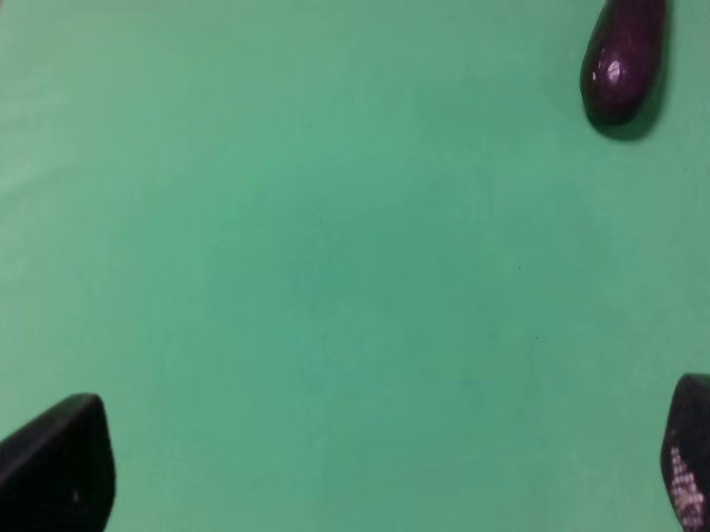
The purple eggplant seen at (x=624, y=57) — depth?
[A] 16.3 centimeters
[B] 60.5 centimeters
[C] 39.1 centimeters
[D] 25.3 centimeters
[C]
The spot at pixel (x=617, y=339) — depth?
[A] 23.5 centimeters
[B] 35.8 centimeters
[B]
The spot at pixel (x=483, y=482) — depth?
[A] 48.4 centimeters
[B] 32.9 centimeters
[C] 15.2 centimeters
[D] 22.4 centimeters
[B]
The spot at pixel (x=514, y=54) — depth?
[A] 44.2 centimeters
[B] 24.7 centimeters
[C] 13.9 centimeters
[A]
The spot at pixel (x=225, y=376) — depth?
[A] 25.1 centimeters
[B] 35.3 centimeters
[B]
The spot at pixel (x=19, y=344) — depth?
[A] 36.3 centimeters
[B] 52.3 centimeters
[A]
